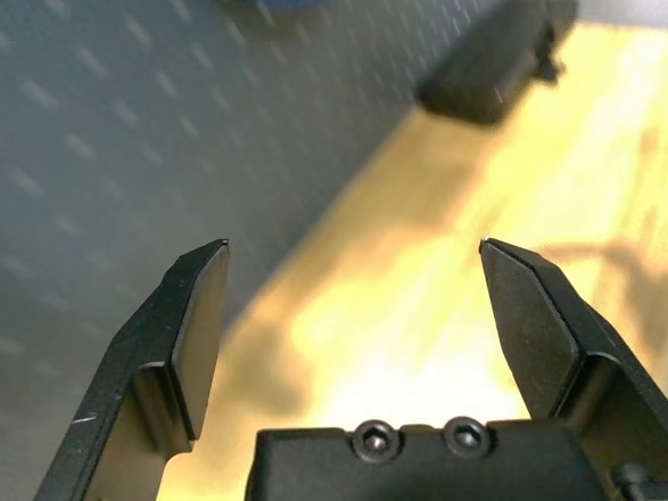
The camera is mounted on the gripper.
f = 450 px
Prompt: Which is at less depth: pixel (247, 8) or pixel (165, 404)?
Response: pixel (165, 404)

Prompt: Checking: how far is pixel (533, 433) from pixel (247, 8) in cm? Just the number.
Response: 25.9

Prompt: What distance is pixel (184, 319) from the camera at in cm? Just the number.
Response: 9.2

Prompt: is pixel (533, 433) more distant from the lens than pixel (147, 278)
Response: No

